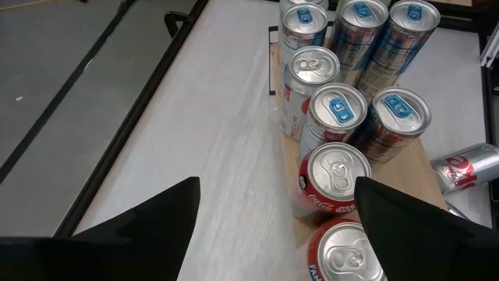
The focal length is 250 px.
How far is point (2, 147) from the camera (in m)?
1.559
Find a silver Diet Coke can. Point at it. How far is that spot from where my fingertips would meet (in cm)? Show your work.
Where the fingertips would meet: pixel (275, 187), depth ~ 11.0 cm
Silver Diet Coke can: pixel (466, 168), depth ~ 41.8 cm
Ahead = object depth - fingertip depth = 41.8 - 11.0 = 30.8 cm
Right of the fingertips ~ 35.0 cm
Down from the fingertips ~ 2.3 cm
Distance = sqrt(ahead**2 + right**2 + down**2) = sqrt(30.8**2 + 35.0**2 + 2.3**2) = 46.7 cm
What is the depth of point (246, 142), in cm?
53.3
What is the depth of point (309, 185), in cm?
21.7
